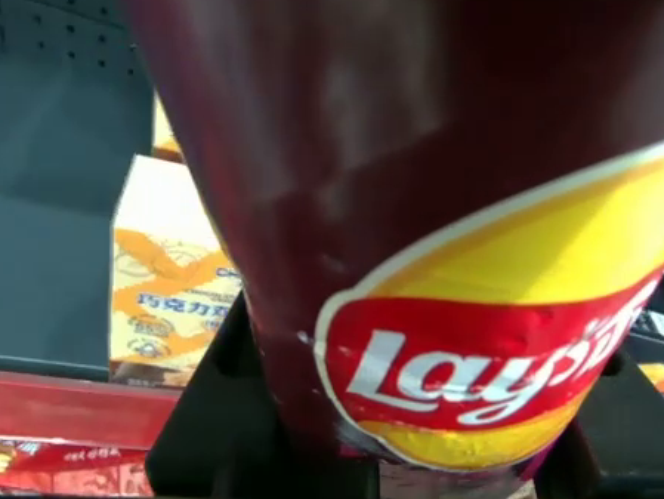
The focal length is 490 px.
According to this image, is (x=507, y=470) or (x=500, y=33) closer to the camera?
(x=500, y=33)

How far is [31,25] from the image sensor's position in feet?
1.355

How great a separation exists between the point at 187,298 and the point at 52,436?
0.453 feet

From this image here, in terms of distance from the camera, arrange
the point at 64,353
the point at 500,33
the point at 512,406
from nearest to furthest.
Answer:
the point at 500,33
the point at 512,406
the point at 64,353

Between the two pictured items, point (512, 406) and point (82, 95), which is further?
point (82, 95)

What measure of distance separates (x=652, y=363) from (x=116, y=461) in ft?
1.660

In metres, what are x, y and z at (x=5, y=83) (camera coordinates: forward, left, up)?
(0.407, 0.261, 0.133)

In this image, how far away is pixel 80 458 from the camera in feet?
1.691

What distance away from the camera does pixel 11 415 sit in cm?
27.4

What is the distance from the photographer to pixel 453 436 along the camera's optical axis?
0.065 metres

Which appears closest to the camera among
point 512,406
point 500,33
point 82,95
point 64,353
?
point 500,33

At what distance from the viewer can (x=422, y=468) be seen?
0.072m

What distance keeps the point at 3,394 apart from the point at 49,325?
0.138 ft

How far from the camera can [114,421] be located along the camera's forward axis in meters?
0.283

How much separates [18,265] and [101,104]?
17.5 centimetres

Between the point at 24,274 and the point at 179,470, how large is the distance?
0.288 metres

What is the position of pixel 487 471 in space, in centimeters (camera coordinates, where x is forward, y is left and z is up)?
(7.3, -2.4, -3.4)

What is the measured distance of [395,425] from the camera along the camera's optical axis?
0.065 m

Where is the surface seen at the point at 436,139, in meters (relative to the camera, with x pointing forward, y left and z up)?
(0.037, -0.008, 0.009)

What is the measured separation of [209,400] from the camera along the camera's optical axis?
3.21 inches

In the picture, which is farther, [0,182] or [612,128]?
[0,182]

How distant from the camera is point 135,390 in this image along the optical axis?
10.86 inches
